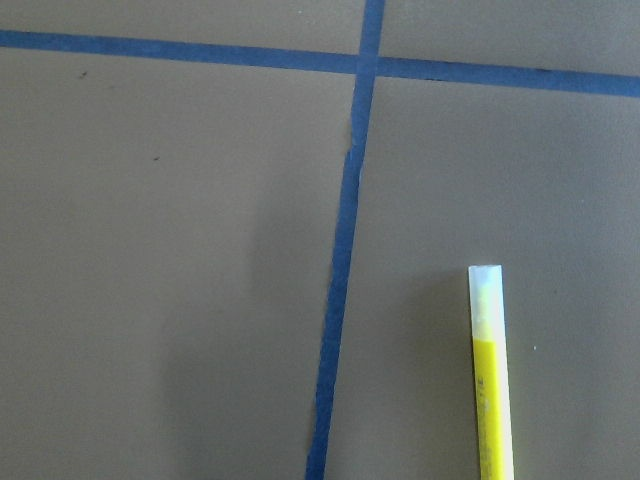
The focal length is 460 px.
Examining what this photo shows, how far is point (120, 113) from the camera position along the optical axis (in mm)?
259

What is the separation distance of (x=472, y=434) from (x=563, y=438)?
0.04 meters

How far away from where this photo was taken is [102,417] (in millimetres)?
262

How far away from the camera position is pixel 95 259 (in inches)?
10.30

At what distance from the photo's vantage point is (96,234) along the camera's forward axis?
0.26 metres

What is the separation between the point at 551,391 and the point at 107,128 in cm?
27.6

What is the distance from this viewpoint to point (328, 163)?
0.25 m

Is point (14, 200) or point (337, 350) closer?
point (337, 350)

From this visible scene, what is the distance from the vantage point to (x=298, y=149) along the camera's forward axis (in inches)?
9.76

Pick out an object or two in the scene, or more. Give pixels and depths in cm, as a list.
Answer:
- yellow pen [489,380]: 23.0 cm

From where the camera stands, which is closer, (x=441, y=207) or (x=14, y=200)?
(x=441, y=207)

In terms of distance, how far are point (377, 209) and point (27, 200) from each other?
20.0 cm

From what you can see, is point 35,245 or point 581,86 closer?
point 581,86

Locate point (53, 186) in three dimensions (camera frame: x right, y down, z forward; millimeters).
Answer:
(-153, -30, 264)

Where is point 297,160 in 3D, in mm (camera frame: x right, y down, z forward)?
(-13, -42, 248)

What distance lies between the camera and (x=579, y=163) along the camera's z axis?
0.23 meters

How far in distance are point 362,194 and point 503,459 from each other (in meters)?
0.15

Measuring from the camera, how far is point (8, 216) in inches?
10.54
